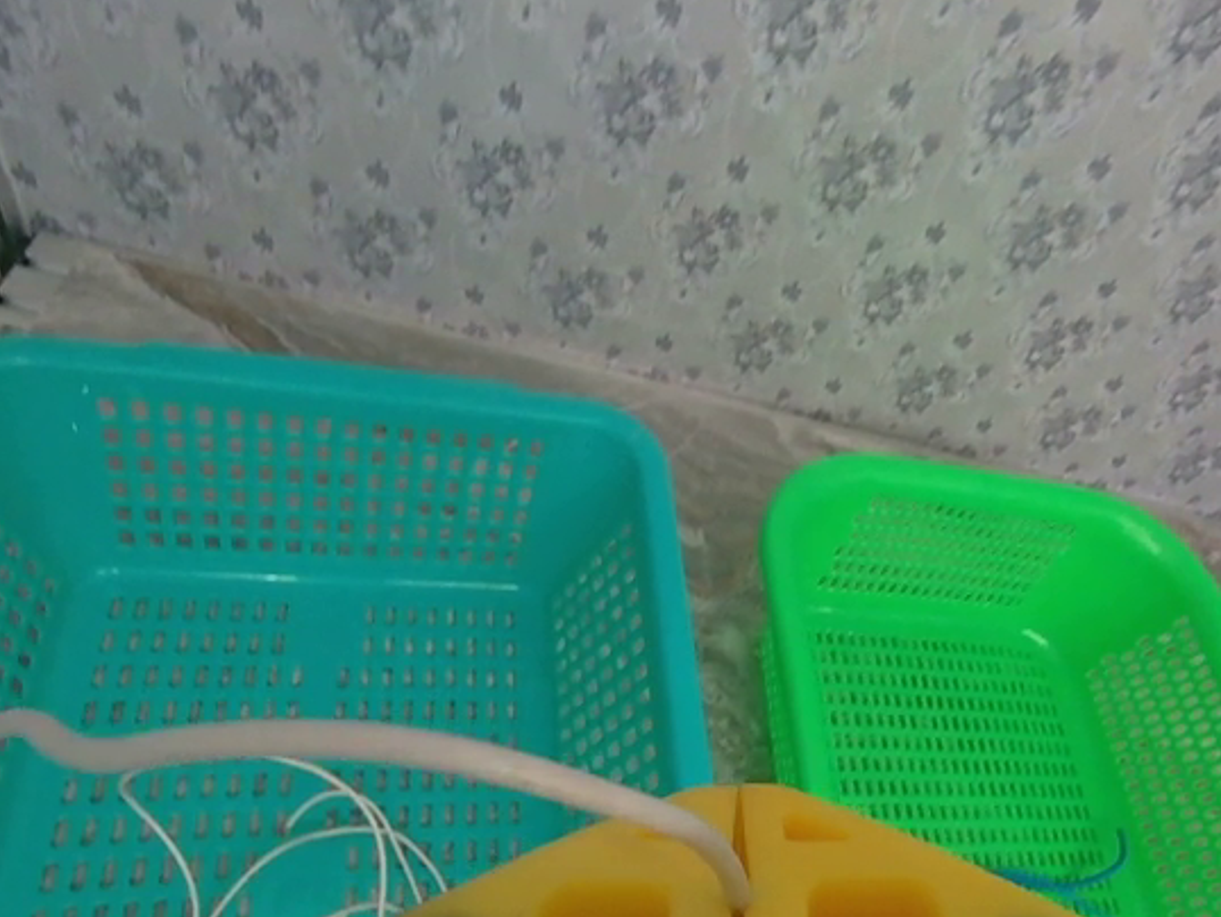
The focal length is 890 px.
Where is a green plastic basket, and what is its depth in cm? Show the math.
Pixel: (1008, 670)
Edges: (1033, 873), (1220, 591)
Size in pixels = sqrt((1220 - 1033)^2 + (873 - 591)^2) = 338 px
Real size: about 17.6 cm
Depth = focal length * real size / size in pixels = 890 * 17.6 / 338 = 46.3 cm
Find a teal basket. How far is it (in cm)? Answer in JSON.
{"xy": [230, 536], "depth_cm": 37.9}
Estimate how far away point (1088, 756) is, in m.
0.49
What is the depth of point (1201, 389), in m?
0.59
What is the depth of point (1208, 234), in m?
0.49
